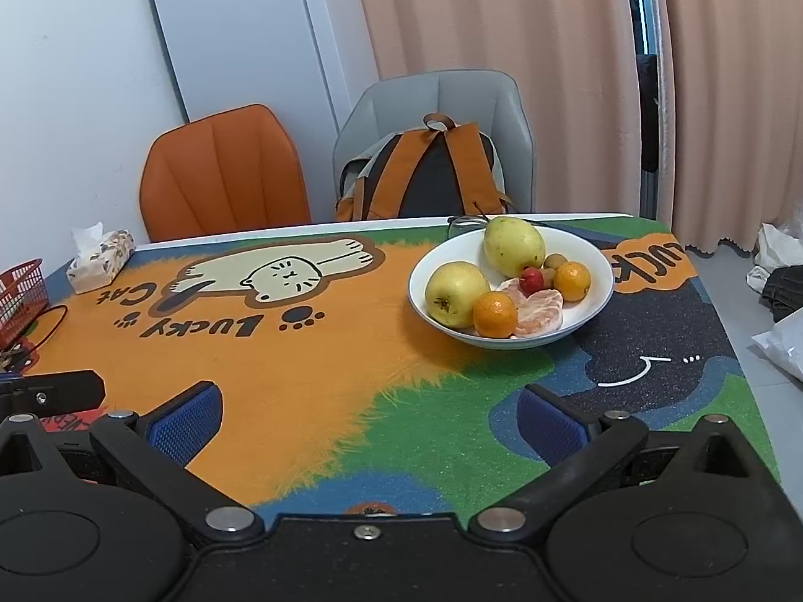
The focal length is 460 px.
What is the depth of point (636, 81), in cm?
134.3
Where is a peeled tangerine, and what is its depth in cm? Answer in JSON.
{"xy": [536, 314], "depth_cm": 38.5}
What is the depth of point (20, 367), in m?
0.56
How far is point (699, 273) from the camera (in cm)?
149.3
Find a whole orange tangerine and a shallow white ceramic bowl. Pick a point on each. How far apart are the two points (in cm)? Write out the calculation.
Whole orange tangerine: at (494, 314), depth ≈ 36.6 cm
Shallow white ceramic bowl: at (590, 311), depth ≈ 37.7 cm
Gap across the image ≈ 9.6 cm
Depth gap = 37.7 - 36.6 = 1.1 cm
Total distance = √(gap across the image² + depth gap²) = √(9.6² + 1.1²) = 9.7 cm
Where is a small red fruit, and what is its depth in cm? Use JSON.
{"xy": [531, 279], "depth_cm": 43.0}
